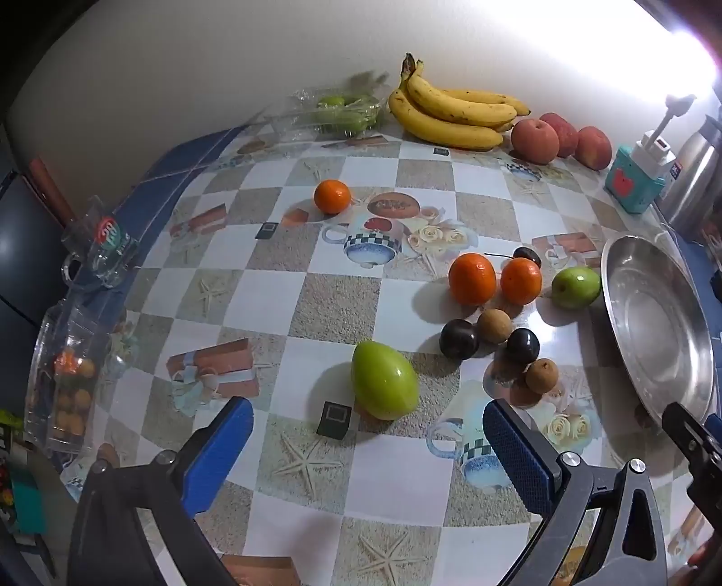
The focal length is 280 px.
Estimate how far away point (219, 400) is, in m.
0.191
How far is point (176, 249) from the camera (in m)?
0.278
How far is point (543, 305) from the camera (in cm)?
20.5
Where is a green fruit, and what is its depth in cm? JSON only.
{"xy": [384, 381], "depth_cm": 15.6}
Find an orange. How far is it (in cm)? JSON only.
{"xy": [472, 277], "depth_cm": 18.5}
